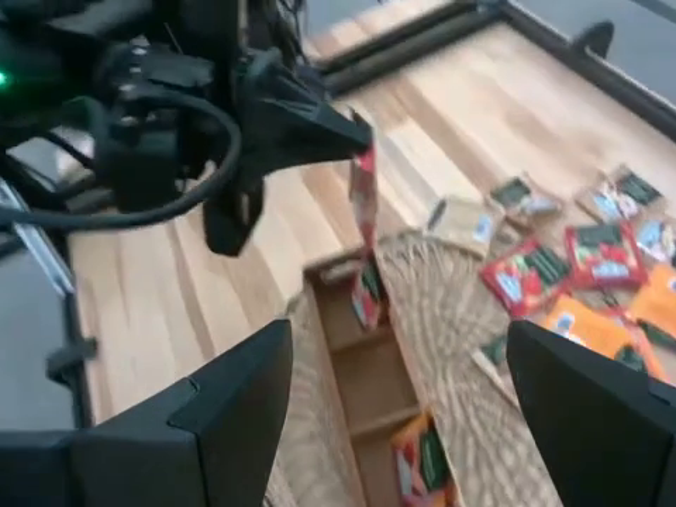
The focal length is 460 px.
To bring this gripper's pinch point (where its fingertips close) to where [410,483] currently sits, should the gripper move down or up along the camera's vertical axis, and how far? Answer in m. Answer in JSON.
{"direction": "down", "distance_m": 0.160}

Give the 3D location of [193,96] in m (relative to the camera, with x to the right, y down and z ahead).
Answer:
(-0.075, -0.081, 0.240)

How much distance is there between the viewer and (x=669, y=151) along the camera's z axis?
0.511m

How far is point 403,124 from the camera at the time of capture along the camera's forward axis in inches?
24.65

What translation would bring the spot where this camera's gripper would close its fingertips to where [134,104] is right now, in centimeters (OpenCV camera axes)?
(-11.0, -8.8, 10.8)

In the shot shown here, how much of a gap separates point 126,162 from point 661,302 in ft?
1.502

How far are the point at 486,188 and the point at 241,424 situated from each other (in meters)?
0.514

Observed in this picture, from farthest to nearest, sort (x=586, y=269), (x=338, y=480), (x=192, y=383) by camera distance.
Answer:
(x=586, y=269) > (x=338, y=480) > (x=192, y=383)

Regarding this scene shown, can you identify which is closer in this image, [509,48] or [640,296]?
[640,296]

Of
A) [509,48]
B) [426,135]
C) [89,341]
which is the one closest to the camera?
[89,341]

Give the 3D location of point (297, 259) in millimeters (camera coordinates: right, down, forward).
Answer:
(-47, 8, 542)

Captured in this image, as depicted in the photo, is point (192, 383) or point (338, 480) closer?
point (192, 383)

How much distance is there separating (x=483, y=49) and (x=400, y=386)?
524mm

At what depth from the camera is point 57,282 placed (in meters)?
0.589

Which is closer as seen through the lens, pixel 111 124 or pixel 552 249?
pixel 111 124

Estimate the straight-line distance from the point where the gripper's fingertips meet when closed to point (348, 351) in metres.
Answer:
0.328

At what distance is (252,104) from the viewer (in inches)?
9.76

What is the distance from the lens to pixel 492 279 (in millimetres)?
467

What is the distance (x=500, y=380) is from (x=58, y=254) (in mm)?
582

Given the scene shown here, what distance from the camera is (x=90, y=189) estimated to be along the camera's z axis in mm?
680

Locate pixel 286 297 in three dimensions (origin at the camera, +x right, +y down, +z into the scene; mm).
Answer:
(-57, 50, 518)

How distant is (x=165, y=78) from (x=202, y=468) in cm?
22.5

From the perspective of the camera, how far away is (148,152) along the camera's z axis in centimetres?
21.9

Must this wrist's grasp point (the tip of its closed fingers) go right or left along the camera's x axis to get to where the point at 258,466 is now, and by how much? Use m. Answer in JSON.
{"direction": "left", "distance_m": 0.030}

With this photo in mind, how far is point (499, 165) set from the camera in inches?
21.76

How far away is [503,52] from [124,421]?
2.405 ft

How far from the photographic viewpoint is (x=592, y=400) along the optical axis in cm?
7.2
